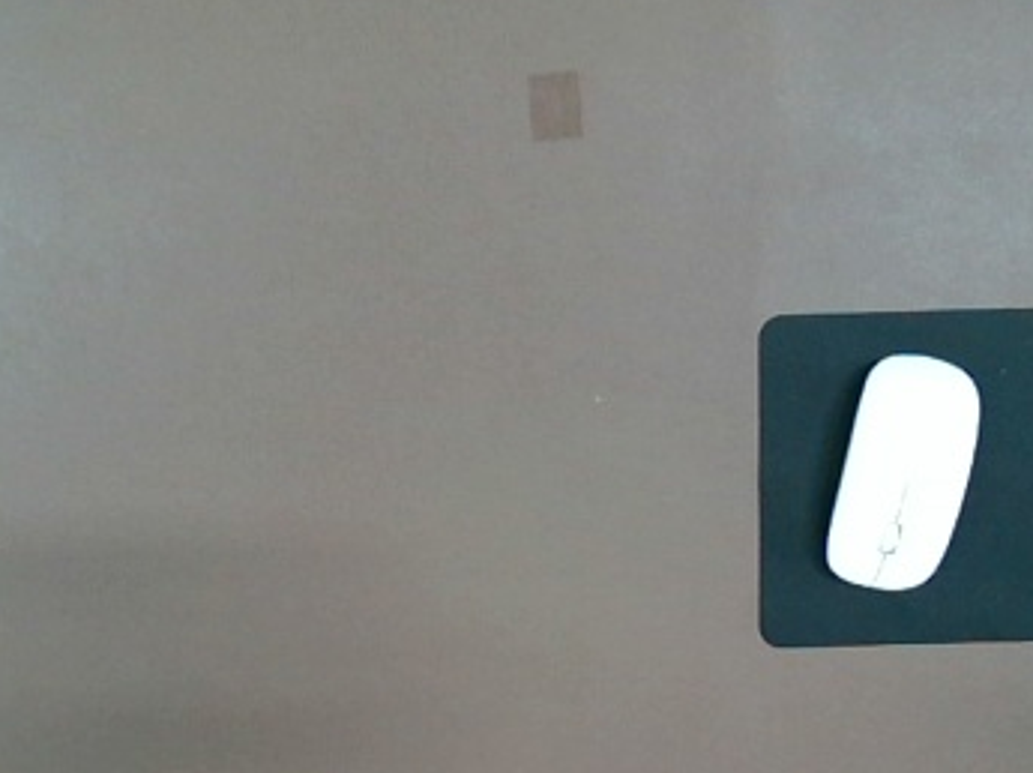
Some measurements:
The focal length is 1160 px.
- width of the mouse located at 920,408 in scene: 0.060 m
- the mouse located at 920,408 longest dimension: 0.113 m
